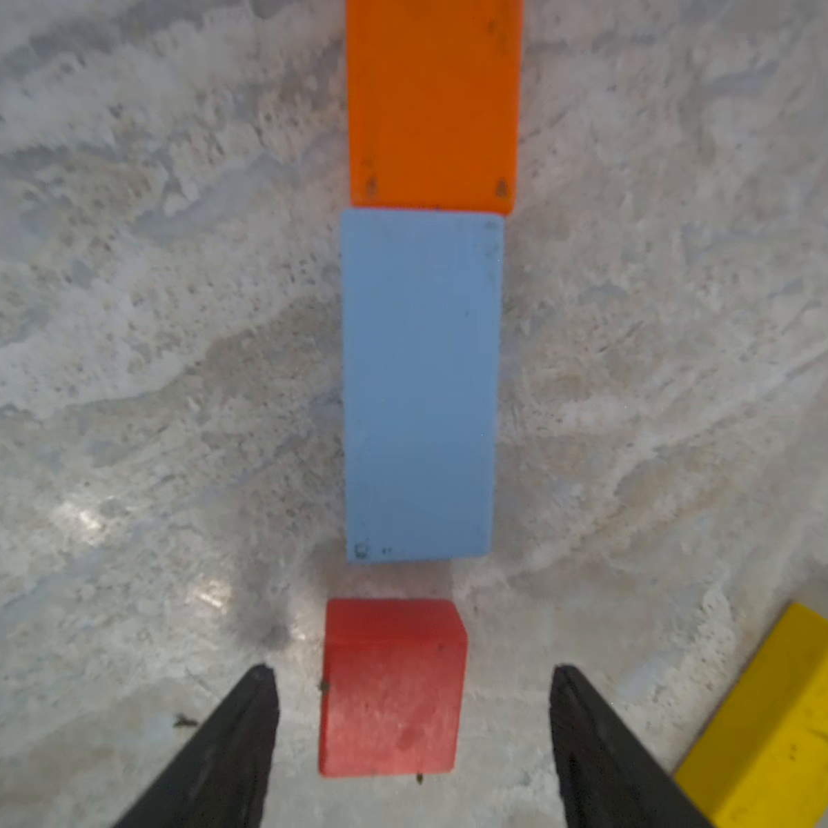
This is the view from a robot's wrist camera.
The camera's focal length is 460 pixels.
- Width of the small red block please.
A. 0.01 m
B. 0.03 m
- B
